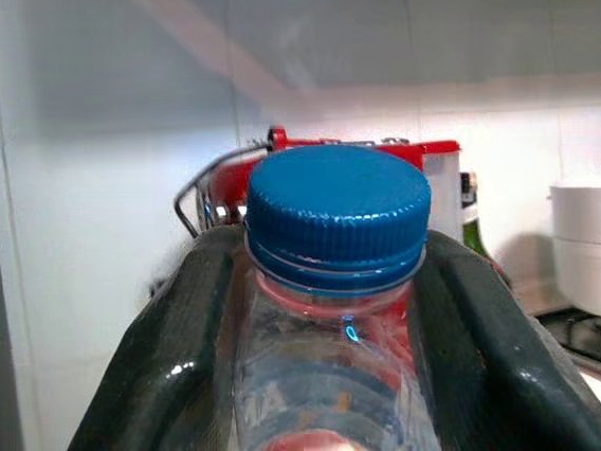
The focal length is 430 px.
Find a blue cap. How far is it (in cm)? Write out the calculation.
Position in the image: (337, 213)
Endpoints: (247, 211), (426, 230)
Apparent size = sqrt((426 - 247)^2 + (230 - 211)^2) = 180 px
Actual size ≈ 2.8 cm
Depth = focal length * actual size / apparent size = 430 * 2.8 / 180 = 6.7 cm
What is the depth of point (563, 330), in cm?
55.8
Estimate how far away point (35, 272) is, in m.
0.507
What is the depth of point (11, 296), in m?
0.495
